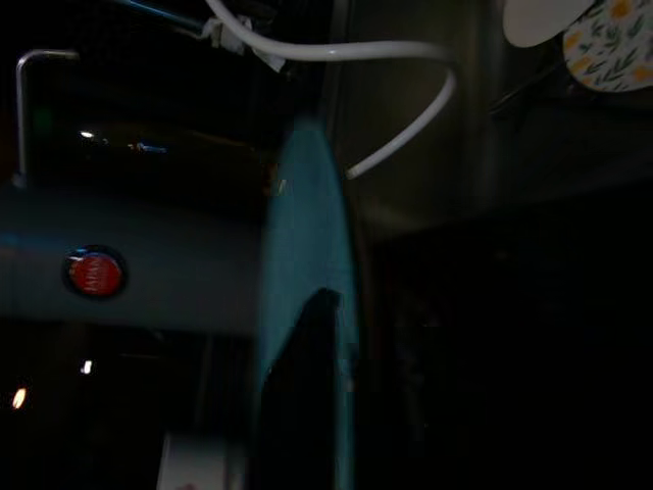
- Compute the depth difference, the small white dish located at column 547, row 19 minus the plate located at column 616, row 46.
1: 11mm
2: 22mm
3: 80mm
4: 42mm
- 3: 80mm
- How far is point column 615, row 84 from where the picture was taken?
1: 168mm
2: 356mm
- 2: 356mm
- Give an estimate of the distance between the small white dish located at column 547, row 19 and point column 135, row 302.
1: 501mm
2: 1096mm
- 1: 501mm
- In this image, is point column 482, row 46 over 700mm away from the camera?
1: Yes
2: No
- 2: No
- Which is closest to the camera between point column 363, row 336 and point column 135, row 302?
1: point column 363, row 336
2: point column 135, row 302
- 1: point column 363, row 336
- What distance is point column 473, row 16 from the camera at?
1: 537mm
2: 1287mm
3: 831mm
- 1: 537mm
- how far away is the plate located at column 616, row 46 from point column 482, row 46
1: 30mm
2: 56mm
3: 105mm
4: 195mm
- 4: 195mm
